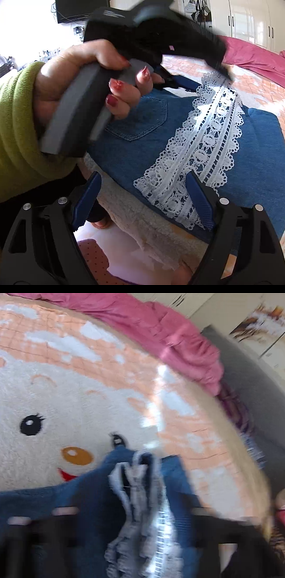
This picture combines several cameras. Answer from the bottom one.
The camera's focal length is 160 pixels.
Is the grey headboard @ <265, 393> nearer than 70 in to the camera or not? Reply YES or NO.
YES.
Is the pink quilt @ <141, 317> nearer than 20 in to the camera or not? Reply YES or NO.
NO.
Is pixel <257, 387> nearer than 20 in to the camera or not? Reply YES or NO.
NO.
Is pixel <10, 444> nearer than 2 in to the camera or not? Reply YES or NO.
NO.
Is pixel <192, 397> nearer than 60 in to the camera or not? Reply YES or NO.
YES.
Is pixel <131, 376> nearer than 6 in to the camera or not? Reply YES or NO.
NO.
